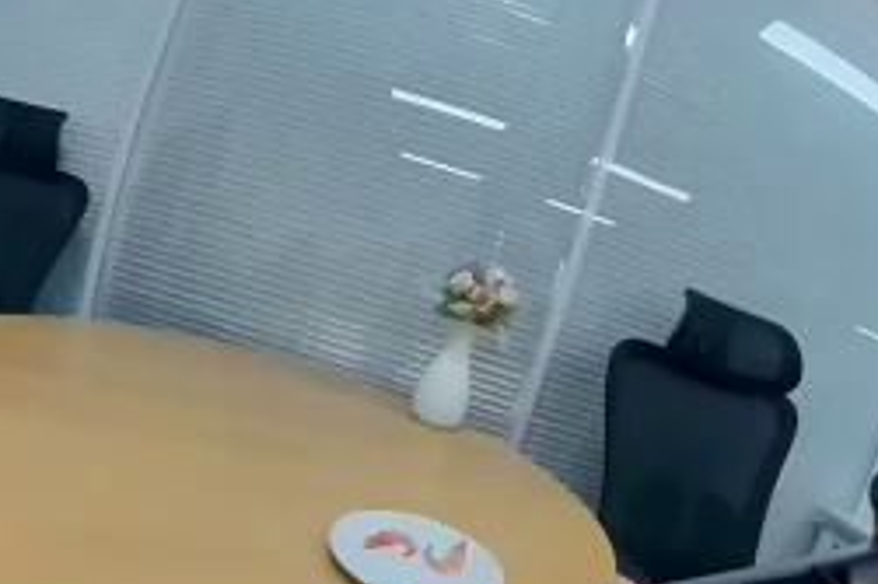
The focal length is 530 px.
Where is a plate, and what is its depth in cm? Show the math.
Location: (463, 578)
Edge pixels: (331, 541), (500, 583)
Size in pixels = sqrt((500 - 331)**2 + (583 - 541)**2) = 174 px
True size ~ 14.8 cm
Distance from the camera = focal length * true size / size in pixels = 530 * 14.8 / 174 = 45.1 cm
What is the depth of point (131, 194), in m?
1.132
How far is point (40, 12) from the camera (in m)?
1.052
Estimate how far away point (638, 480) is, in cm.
99.3
